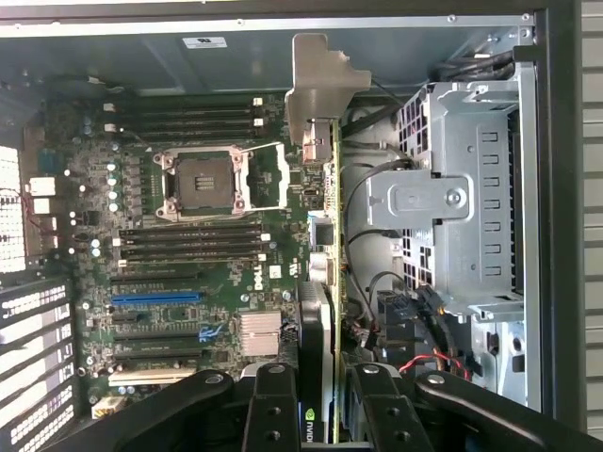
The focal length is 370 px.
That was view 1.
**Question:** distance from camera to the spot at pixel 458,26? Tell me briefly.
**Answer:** That's 9.9 in.

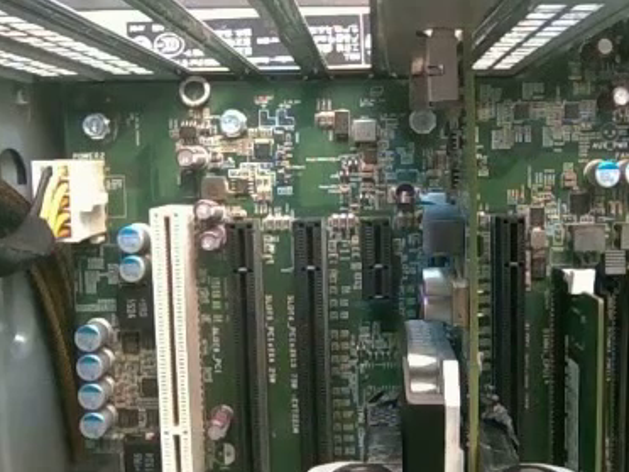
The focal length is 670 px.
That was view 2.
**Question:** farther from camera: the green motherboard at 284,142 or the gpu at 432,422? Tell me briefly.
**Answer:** The green motherboard.

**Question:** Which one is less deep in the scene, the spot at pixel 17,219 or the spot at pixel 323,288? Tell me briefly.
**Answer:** The spot at pixel 17,219, it seems.

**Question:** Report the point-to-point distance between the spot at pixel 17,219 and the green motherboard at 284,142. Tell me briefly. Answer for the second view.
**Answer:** Best guess: 3.0 in.

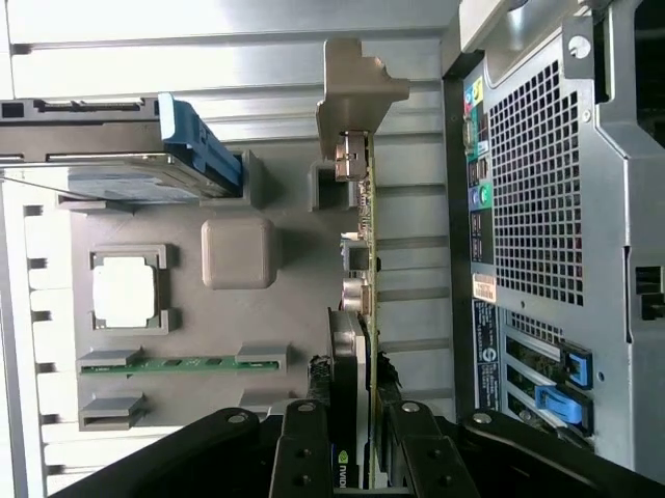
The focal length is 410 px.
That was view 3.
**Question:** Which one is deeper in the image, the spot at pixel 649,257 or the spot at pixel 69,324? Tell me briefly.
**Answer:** Probably the spot at pixel 69,324.

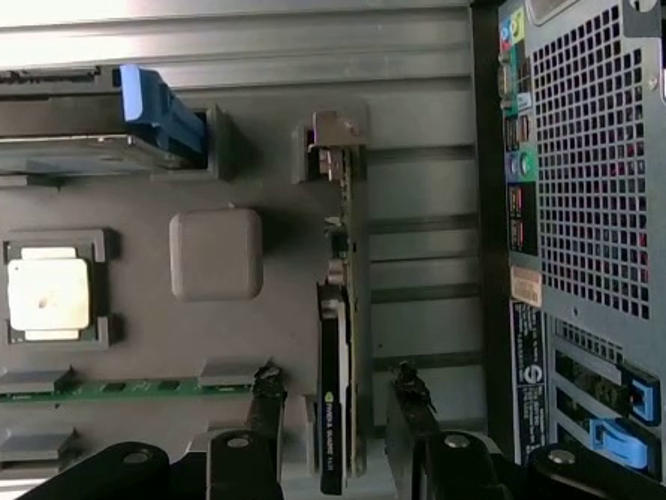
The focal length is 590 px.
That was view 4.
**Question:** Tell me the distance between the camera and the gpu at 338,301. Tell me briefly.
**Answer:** 10.4 in or so.

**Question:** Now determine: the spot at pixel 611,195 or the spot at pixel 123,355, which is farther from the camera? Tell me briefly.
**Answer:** The spot at pixel 123,355 is deeper.

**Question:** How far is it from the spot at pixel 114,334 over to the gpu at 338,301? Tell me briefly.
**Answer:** I'd say 5.6 in.

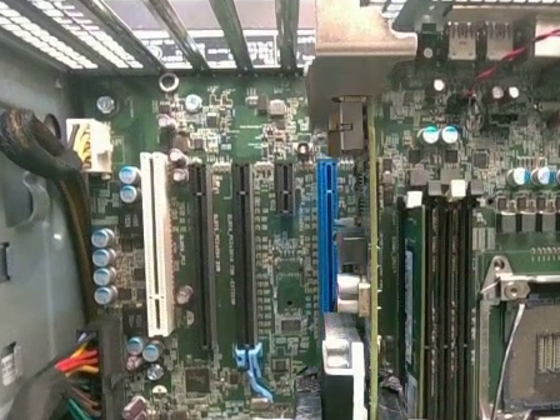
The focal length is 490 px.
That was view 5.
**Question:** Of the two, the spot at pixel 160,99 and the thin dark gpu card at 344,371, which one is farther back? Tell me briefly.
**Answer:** The spot at pixel 160,99 lies farther out.

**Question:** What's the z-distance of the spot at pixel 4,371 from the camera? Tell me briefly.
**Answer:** Around 7.4 in.

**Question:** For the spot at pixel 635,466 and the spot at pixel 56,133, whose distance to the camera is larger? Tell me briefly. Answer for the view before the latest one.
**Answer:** It would be the spot at pixel 635,466.

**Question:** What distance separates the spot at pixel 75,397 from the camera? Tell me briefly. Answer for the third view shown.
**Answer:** 12.4 in.

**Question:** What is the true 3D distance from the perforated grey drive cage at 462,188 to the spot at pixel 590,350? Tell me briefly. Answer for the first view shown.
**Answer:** They're about 6.4 in apart.

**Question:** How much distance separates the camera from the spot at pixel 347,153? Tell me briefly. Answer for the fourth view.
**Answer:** Looks like 9.8 in.

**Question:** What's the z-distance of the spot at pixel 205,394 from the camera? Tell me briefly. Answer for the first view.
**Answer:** 3.6 in, roughly.

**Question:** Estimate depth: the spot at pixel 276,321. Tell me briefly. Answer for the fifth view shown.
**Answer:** The camera is 9.8 in from the spot at pixel 276,321.

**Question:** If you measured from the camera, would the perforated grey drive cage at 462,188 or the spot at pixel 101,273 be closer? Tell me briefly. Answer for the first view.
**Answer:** That's the perforated grey drive cage at 462,188.

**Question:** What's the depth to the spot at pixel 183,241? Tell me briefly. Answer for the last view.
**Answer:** Around 9.8 in.

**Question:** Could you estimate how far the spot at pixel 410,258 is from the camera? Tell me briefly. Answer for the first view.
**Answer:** Close to 15.0 in.

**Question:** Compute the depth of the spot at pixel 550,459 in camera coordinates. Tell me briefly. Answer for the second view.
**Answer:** It's 8.3 in away.

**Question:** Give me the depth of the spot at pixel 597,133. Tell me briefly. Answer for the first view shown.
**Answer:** Maybe 11.2 in.

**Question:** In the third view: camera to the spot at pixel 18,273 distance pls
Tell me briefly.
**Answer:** Estimated at 12.2 in.

